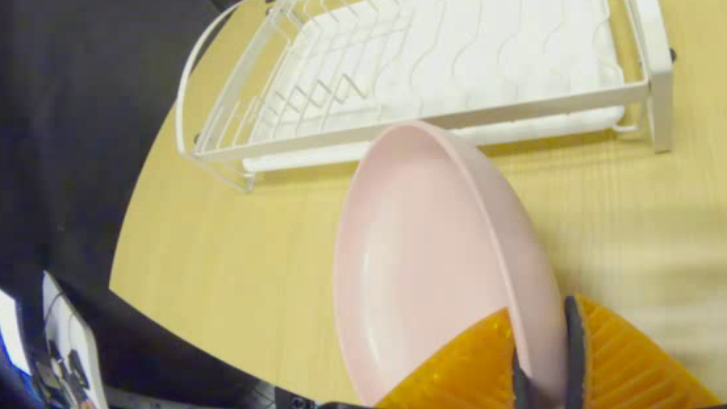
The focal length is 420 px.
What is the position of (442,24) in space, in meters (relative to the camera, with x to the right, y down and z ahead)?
(0.066, -0.199, 0.375)

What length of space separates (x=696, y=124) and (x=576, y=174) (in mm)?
94

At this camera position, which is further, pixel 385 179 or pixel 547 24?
pixel 547 24

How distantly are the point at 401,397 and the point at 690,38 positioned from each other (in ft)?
1.137

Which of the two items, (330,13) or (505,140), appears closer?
(505,140)

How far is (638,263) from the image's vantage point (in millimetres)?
206

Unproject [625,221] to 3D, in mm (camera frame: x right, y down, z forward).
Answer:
(154, 16, 221)

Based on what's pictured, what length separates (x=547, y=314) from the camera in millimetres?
112

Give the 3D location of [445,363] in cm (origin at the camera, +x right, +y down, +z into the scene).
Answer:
(1.8, 5.2, 11.3)

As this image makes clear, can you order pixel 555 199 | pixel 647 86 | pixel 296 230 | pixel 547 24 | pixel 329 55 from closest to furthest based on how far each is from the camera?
1. pixel 647 86
2. pixel 555 199
3. pixel 547 24
4. pixel 296 230
5. pixel 329 55

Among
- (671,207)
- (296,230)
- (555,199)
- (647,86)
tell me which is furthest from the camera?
(296,230)

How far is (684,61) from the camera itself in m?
0.231

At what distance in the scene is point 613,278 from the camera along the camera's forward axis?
0.213 m

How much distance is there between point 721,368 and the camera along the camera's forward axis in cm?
15.3

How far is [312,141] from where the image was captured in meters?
0.297

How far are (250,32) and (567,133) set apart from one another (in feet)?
2.305

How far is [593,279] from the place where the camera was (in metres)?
0.220

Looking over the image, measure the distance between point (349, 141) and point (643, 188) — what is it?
196 mm

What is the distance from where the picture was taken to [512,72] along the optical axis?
0.987 feet

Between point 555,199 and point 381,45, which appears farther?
point 381,45

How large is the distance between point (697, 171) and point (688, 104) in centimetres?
6.3

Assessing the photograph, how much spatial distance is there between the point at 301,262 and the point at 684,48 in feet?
1.232

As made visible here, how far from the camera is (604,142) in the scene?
0.815 ft
